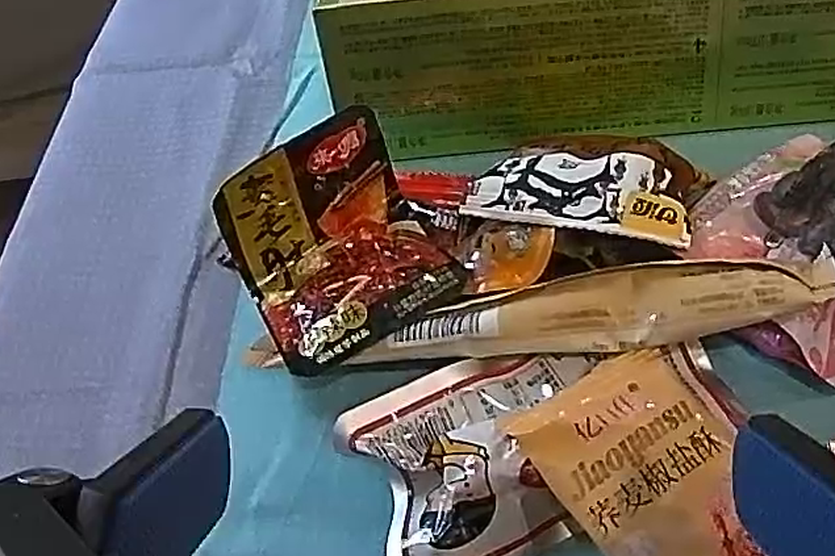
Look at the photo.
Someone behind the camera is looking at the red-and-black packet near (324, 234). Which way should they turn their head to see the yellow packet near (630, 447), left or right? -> right
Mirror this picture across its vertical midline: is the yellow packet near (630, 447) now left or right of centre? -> left
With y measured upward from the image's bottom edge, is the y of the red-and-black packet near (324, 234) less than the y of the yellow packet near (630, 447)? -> no
